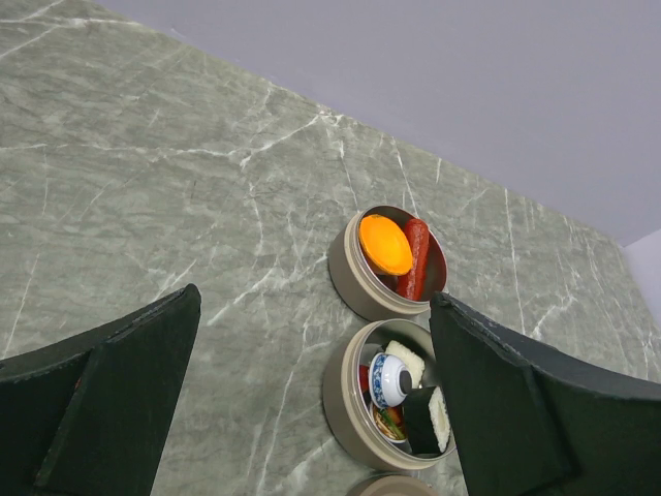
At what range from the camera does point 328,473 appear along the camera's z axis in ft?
1.00

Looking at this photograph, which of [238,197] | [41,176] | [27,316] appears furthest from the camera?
[238,197]

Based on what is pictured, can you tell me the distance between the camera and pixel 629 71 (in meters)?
0.53

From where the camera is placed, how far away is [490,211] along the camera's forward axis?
24.59 inches

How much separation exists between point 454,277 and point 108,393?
459mm

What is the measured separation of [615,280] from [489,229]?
32.5 centimetres

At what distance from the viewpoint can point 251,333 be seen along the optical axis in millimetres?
331

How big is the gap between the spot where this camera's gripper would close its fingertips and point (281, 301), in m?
0.21

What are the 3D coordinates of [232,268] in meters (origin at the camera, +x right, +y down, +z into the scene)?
(-0.084, 0.015, 0.353)

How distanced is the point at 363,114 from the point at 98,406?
0.54 meters

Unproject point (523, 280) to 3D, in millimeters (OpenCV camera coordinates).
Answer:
(276, 43, 573)

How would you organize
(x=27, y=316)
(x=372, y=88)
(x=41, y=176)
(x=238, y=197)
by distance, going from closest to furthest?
1. (x=27, y=316)
2. (x=41, y=176)
3. (x=238, y=197)
4. (x=372, y=88)

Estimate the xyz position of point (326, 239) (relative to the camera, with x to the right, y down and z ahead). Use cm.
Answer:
(-0.2, -1.2, 42.5)

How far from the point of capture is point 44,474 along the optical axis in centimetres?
7.3

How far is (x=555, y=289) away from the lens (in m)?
0.61

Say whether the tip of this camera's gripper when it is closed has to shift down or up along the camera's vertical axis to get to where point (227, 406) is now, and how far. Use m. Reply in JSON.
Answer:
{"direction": "down", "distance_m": 0.096}

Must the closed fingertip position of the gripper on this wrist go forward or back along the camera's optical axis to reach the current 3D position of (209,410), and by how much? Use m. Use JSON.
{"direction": "forward", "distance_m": 0.136}

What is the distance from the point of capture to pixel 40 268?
0.28m

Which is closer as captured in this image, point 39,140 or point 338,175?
point 39,140

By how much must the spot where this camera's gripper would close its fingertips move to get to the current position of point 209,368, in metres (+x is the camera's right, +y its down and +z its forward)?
(-0.083, 0.070, 0.151)

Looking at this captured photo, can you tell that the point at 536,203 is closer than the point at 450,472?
No

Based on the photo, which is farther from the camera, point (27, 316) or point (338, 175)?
point (338, 175)

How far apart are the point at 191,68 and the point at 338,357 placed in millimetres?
357

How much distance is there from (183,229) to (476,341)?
11.74 inches

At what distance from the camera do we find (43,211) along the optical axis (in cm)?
29.8

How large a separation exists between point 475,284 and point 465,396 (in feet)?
1.41

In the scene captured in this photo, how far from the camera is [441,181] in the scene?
0.60 metres
